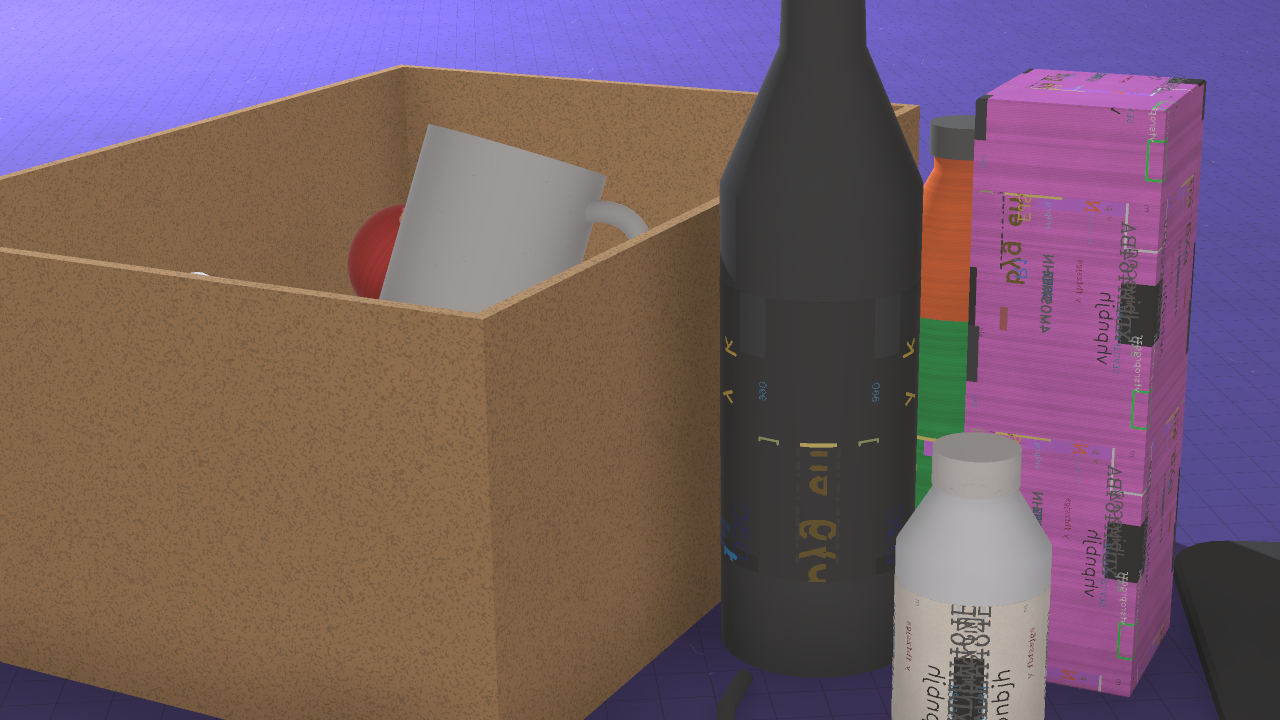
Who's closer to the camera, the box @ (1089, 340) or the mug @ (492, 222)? box
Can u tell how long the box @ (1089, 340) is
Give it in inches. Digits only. 9.1
